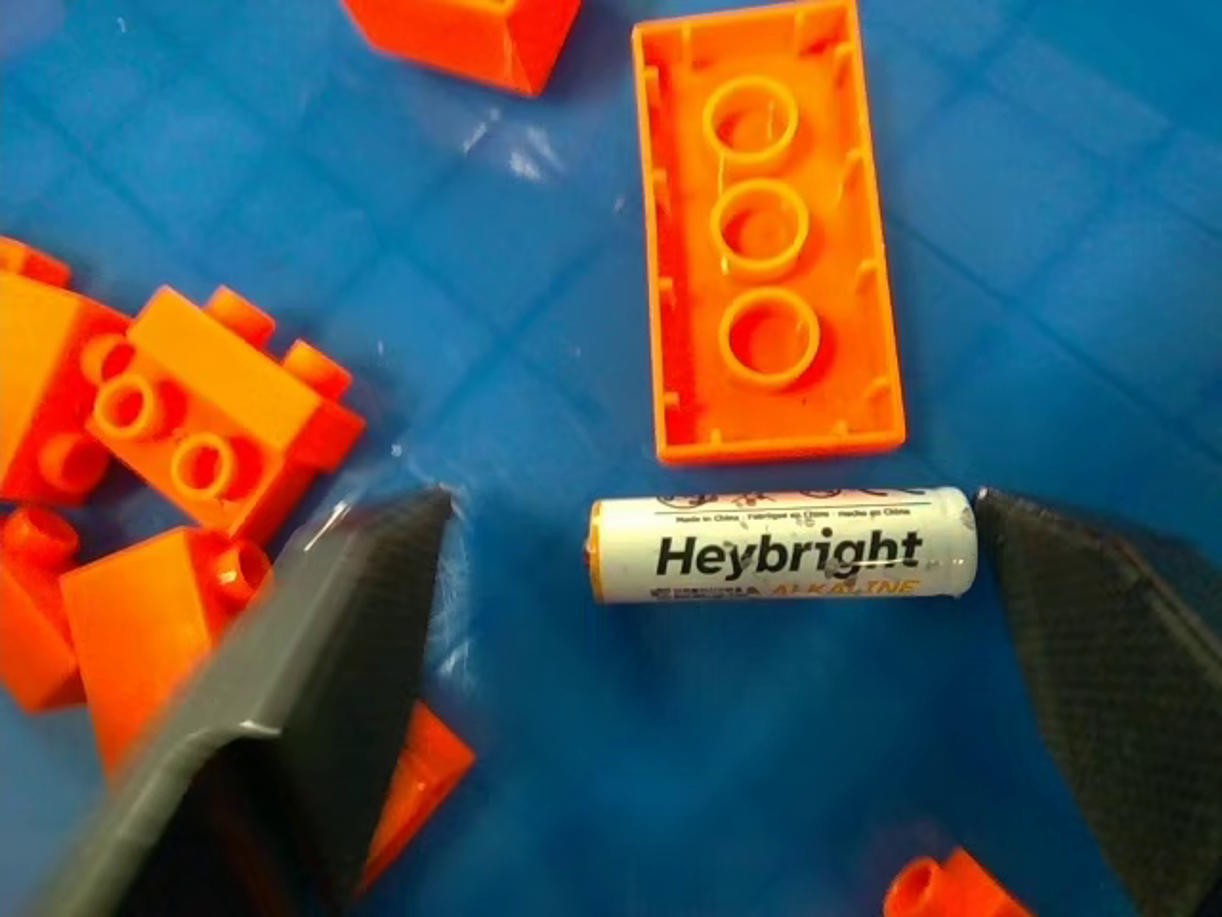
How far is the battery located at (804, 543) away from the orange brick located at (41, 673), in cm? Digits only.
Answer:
10.3
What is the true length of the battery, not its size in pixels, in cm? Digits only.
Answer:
4.8
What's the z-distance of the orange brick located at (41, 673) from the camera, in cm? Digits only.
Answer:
10.1
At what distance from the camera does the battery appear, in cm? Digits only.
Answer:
9.2
